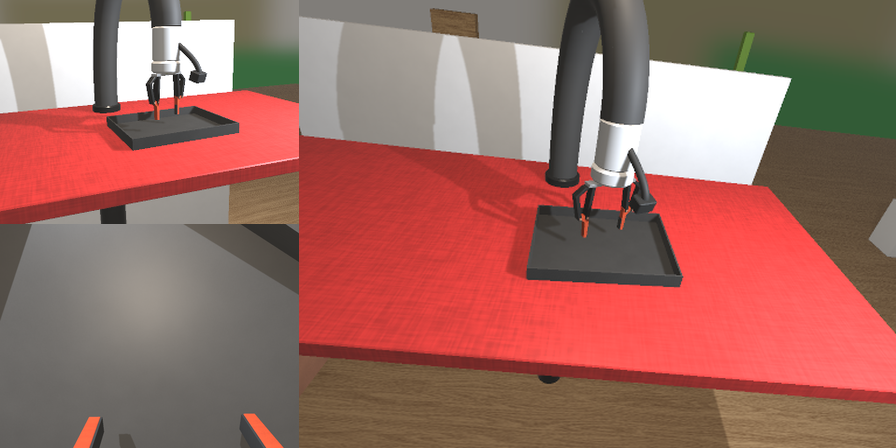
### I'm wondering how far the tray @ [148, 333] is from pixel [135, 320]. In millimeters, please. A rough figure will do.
12 millimetres

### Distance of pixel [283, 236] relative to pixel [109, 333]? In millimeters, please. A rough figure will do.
106 millimetres

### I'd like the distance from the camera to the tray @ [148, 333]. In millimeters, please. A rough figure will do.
122 millimetres

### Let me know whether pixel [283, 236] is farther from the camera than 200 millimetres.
no

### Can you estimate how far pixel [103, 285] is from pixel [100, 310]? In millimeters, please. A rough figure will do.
15 millimetres

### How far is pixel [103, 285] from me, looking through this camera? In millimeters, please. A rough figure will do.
113 millimetres

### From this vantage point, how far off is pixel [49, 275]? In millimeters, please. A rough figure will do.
111 millimetres

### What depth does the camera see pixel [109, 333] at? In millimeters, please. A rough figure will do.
121 millimetres

